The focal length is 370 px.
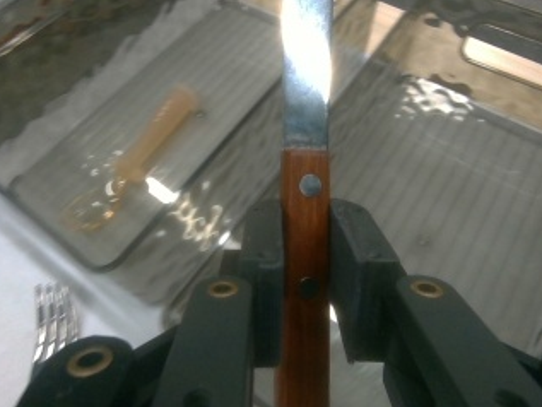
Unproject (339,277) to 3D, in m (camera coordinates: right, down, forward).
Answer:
(0.014, 0.016, 0.079)

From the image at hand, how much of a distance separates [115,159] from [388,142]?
0.199 metres

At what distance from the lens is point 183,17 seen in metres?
0.330

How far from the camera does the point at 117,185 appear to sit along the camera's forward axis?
0.256 m

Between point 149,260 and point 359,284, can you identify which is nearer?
point 359,284

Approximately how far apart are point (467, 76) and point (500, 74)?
0.072 ft

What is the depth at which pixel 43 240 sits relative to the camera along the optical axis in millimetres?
244

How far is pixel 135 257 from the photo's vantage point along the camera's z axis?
0.162m

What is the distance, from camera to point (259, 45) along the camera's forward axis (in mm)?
321

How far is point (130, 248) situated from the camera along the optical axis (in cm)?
15.7

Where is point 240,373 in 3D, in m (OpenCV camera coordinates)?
(-0.004, 0.022, 0.048)

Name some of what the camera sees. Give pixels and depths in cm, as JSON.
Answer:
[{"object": "knife", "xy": [305, 159], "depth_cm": 8.4}, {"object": "pale spoon-like utensil", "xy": [135, 156], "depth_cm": 25.6}]

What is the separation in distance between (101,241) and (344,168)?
16.9cm

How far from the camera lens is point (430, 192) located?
0.249m

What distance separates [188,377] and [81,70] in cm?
28.2

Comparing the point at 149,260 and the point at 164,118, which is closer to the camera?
the point at 149,260

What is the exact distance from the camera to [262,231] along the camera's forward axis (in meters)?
0.081

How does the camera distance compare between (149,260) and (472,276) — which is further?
(472,276)
